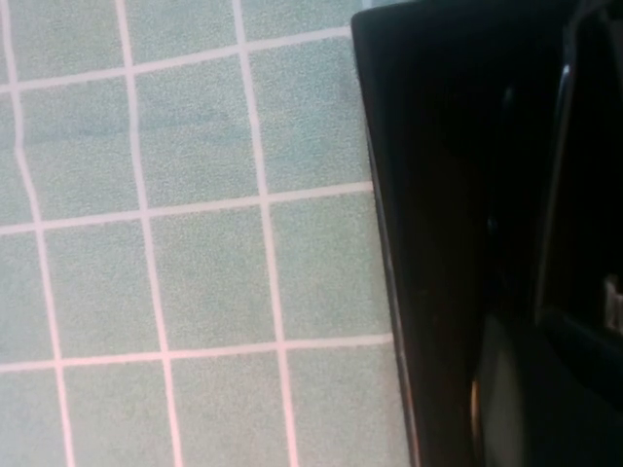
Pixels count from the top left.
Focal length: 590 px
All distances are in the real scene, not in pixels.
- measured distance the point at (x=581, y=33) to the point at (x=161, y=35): 12.5 centimetres.
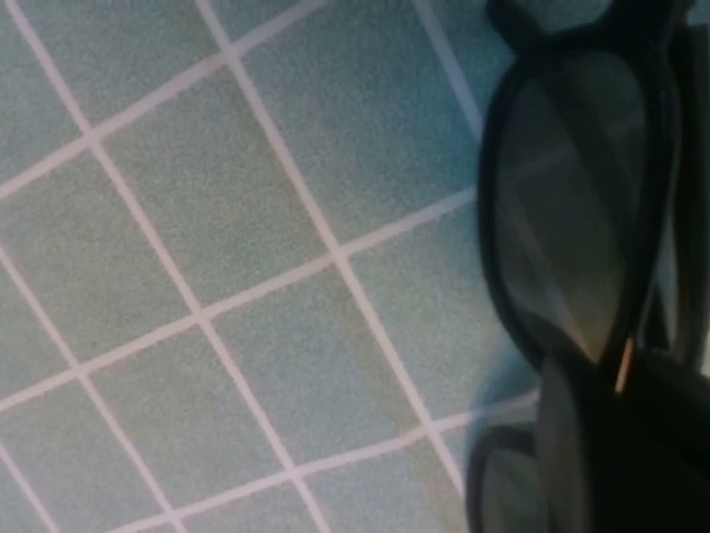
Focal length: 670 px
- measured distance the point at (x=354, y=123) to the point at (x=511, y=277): 4.7 centimetres.
